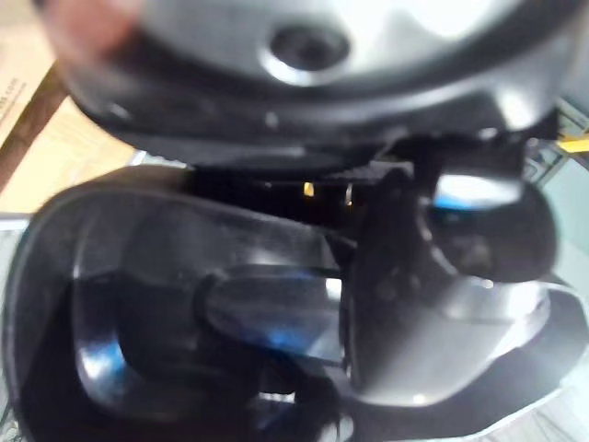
Between the spot at pixel (144, 190) and the housing at (138, 304), the distance is 5.1 cm.
The estimated depth of the spot at pixel (384, 287) from the camera is 6.0 cm.
The 3D distance between the spot at pixel (240, 343) and the spot at pixel (384, 287) comes to 7.6 cm.
The depth of the housing at (138, 304) is 10.9 cm.
The camera is separated from the spot at pixel (230, 376) by 11.9 cm.
